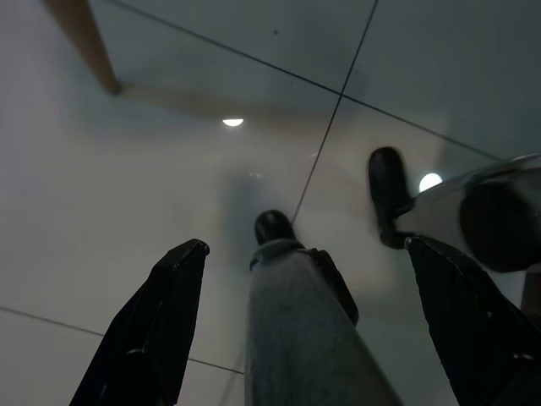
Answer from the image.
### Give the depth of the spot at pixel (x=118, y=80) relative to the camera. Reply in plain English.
That's 59.2 cm.

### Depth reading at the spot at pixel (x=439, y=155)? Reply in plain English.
The camera is 65.0 cm from the spot at pixel (x=439, y=155).

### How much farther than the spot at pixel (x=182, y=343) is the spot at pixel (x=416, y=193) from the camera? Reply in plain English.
55.8 cm more distance.

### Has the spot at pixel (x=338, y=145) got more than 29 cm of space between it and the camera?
Yep.

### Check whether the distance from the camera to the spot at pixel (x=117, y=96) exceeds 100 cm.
Nope.

